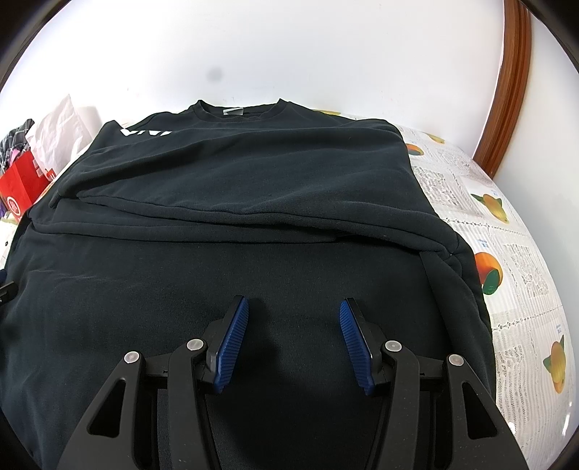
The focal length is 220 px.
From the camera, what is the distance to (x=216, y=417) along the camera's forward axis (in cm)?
8.9

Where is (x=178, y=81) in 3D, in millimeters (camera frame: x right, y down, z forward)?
(-232, -325, 308)

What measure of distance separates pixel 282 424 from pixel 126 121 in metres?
0.591

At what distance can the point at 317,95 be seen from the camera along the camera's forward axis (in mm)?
360

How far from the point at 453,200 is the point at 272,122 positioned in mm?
271

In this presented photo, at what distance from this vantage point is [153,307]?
0.132 meters

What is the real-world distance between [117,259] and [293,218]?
16.3cm

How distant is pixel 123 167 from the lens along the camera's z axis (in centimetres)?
20.1

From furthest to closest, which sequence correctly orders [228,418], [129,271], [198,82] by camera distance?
[198,82] → [129,271] → [228,418]

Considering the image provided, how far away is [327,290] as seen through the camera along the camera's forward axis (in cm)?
14.4

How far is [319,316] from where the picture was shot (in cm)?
13.4

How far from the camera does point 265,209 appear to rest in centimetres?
15.1

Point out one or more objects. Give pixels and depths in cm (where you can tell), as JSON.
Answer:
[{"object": "fruit-printed cloth", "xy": [507, 253]}, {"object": "white wall", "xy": [290, 54], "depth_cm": 29.8}]

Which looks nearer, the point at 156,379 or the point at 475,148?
the point at 156,379

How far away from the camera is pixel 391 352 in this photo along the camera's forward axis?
0.074 meters

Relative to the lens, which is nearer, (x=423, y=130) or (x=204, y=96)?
(x=204, y=96)

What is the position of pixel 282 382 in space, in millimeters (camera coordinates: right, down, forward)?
(-7, 77, 109)

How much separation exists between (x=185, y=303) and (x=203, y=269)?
29 millimetres
